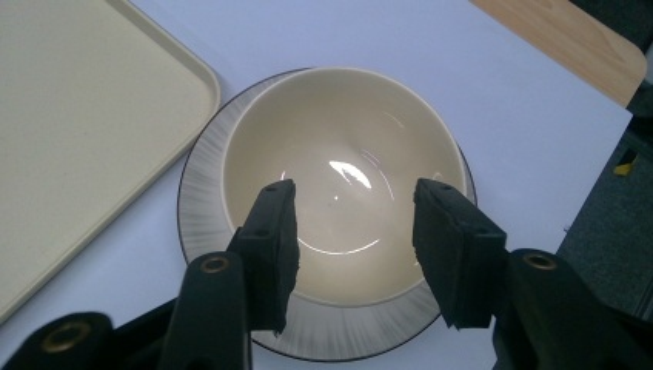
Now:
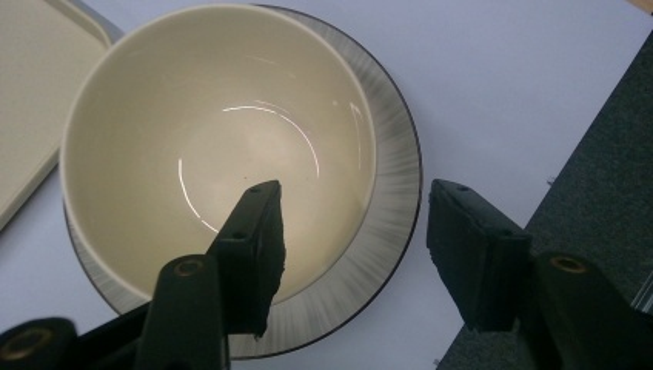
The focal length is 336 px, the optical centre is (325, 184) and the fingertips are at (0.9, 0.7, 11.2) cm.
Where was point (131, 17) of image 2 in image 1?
[237, 76]
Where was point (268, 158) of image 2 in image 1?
[350, 189]
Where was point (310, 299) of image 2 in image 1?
[350, 324]
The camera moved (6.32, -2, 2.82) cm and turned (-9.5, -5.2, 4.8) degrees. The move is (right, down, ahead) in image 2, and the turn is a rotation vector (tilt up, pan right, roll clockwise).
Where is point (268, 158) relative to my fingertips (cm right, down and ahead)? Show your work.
Match in image 1: (350, 189)
Lens distortion: small
Corrected for the turn = (350, 189) rotated by (9.5, 5.2, -4.8) degrees = (379, 129)
Shift in x = 379 − 268 = 111 px
Pixels from centre = 379 − 325 = 54 px
Depth = (focal length × move right − pixels from centre × move ahead) / shift = (336 × 6.32 − 54 × 2.82) / 111 = (2123.52 − 152.28) / 111 = 1971.24 / 111 = 17.8 cm
Right of the camera = (x − centre x) × depth / focal length = (268 − 325) × 17.8 / 336 = -3.0 cm
Down from the camera = (y − centre y) × depth / focal length = (158 − 184) × 17.8 / 336 = -1.4 cm
Offset = (right, down, depth) − fingertips = (-3.0, -1.4, 17.8) − (0.9, 0.7, 11.2) = (-3.9, -2.1, 6.6) cm
Between the fingers? no
